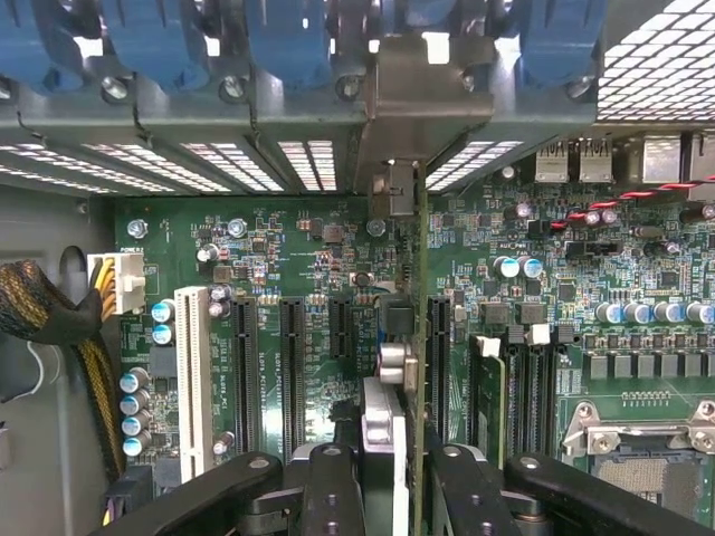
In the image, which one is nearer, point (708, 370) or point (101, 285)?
point (101, 285)

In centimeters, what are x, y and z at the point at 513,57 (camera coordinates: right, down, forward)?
(2.7, -3.7, 7.5)

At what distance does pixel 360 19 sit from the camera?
0.233 feet

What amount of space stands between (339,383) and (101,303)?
0.097 metres

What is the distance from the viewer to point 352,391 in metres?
0.190

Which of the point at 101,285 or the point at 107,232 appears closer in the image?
the point at 101,285

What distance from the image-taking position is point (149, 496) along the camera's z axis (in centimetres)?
18.7

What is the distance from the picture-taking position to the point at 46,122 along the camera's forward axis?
0.251 ft

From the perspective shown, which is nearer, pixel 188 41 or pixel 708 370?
pixel 188 41

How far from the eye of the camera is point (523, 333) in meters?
0.173

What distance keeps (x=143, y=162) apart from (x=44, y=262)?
0.072 m

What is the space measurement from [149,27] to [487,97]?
5.4cm

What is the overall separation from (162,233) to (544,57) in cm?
16.2

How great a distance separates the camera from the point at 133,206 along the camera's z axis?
0.602 ft

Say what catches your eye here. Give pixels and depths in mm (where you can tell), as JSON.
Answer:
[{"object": "green motherboard", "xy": [289, 280], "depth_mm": 187}, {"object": "thin black gpu card", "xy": [416, 290]}]

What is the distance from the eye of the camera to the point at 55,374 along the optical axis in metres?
0.144

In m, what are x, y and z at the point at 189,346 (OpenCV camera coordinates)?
(-0.067, 0.029, 0.177)

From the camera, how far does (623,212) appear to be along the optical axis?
0.189 metres
